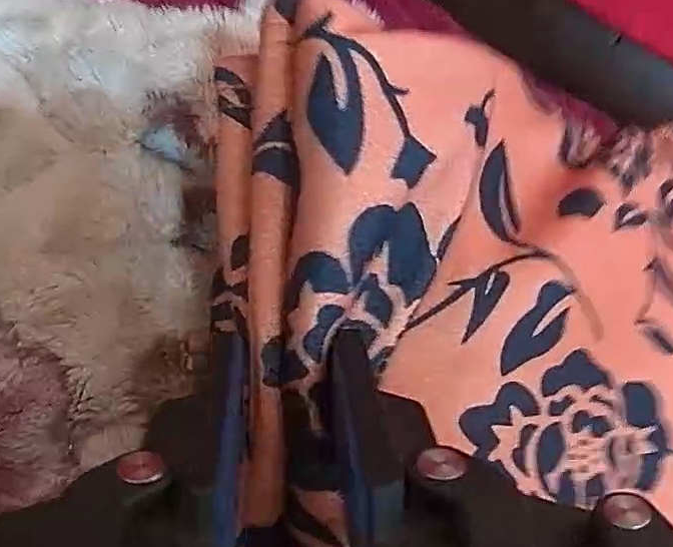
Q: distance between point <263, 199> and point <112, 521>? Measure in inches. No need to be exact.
approximately 3in
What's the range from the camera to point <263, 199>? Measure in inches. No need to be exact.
approximately 5in
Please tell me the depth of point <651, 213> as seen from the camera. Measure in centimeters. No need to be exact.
approximately 24cm
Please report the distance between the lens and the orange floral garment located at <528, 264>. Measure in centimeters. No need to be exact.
approximately 18cm
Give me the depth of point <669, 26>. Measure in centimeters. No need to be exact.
approximately 36cm
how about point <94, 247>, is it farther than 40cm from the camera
no
